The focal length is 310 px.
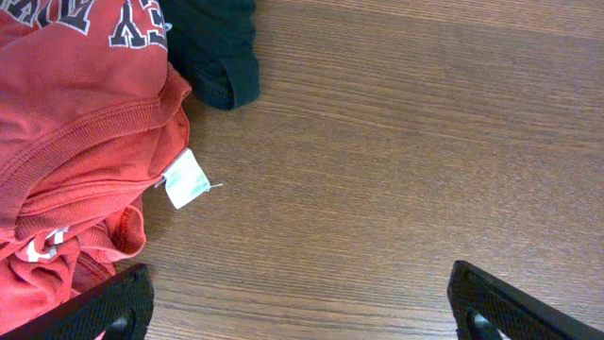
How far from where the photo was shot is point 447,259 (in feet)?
0.767

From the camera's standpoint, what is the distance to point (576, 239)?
9.26 inches

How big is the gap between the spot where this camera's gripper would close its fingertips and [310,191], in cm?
14.9

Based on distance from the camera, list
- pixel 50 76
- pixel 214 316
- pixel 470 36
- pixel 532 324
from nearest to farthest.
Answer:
pixel 532 324 → pixel 50 76 → pixel 214 316 → pixel 470 36

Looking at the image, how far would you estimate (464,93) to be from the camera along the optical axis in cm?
25.5

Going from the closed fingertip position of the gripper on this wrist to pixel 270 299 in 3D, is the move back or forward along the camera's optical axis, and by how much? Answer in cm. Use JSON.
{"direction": "forward", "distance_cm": 13.5}

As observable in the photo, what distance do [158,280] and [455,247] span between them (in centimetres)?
23.0

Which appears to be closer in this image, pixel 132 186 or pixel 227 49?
pixel 132 186

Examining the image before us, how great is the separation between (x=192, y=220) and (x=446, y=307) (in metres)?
0.205

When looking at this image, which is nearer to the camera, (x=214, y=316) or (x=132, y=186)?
(x=132, y=186)

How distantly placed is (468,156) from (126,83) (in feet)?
0.847

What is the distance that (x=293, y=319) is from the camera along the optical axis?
22.8 centimetres

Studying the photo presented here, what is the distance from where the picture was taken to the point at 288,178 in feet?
0.803

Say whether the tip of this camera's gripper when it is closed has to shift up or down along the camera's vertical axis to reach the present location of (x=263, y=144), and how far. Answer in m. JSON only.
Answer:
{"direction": "up", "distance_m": 0.055}

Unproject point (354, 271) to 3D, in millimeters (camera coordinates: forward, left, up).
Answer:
(233, -39, -77)

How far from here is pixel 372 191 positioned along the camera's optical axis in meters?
0.242

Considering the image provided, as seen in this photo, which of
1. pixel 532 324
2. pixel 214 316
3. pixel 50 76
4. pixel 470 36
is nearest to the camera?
pixel 532 324

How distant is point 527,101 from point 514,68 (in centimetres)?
3.0

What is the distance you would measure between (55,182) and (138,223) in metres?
0.060

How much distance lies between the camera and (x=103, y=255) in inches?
8.29

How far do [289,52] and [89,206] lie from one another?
0.620 ft

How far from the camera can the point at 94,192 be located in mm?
195

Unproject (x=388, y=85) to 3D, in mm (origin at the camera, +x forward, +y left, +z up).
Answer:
(256, -72, 71)

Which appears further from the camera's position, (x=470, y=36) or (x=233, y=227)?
(x=470, y=36)

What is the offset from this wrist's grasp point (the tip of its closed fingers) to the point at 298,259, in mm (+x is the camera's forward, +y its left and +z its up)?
(139, 2, -34)

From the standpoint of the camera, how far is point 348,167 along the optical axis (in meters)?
0.246

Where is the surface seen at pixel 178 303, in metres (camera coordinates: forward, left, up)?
(0.230, 0.093, -0.100)
